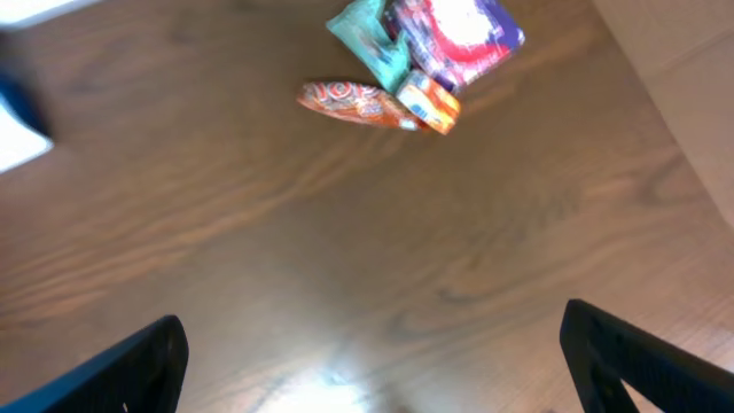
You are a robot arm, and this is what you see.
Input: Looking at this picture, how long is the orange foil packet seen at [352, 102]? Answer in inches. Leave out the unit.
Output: 5.4
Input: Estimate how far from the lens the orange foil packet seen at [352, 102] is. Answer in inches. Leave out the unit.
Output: 18.4
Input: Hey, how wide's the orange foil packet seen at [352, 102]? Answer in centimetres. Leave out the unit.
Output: 4.7
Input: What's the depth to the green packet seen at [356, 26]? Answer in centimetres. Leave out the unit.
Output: 45.4
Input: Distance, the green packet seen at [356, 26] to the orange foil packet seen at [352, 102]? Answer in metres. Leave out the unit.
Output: 0.091
